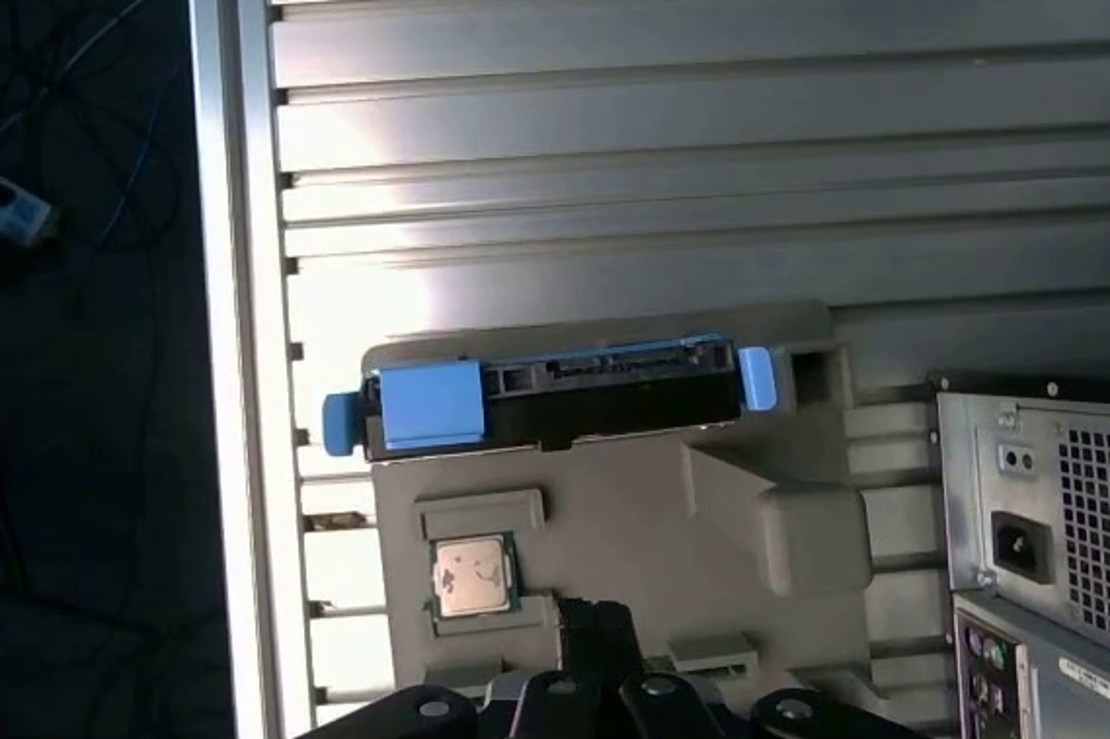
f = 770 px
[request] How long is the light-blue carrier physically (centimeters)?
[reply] roughly 11.3 centimetres
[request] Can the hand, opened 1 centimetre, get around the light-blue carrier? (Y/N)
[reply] N
